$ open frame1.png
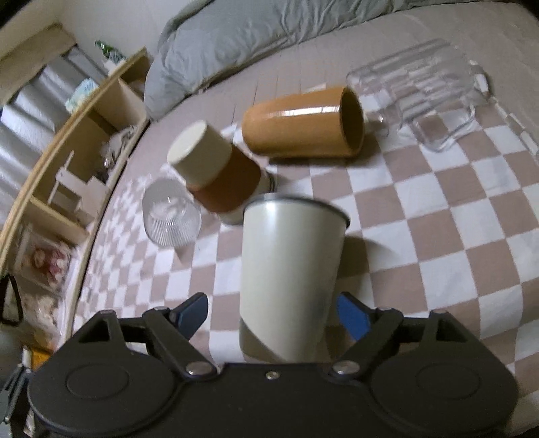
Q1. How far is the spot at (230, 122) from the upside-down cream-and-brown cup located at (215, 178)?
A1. 423 mm

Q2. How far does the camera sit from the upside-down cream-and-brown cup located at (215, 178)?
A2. 232 mm

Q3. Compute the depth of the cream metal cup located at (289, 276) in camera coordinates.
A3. 127 mm

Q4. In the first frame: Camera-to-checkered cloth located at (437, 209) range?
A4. 173 mm

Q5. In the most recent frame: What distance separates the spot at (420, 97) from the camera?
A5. 191 mm

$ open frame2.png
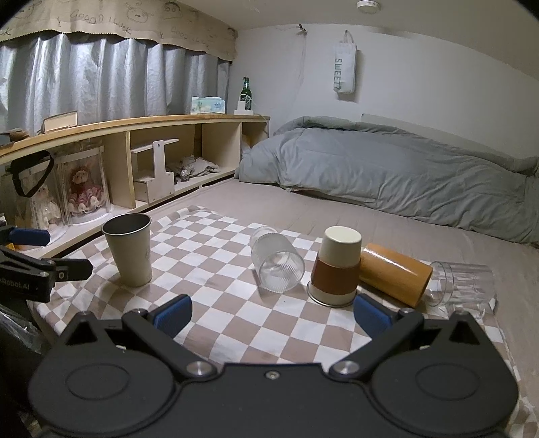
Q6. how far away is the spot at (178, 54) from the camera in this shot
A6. 972 mm

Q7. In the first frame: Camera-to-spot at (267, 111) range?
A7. 239 mm

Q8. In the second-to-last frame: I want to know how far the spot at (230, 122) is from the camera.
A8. 583 mm

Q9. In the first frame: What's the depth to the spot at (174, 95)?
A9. 834 mm

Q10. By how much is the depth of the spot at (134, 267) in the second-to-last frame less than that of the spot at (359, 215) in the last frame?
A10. 578 mm

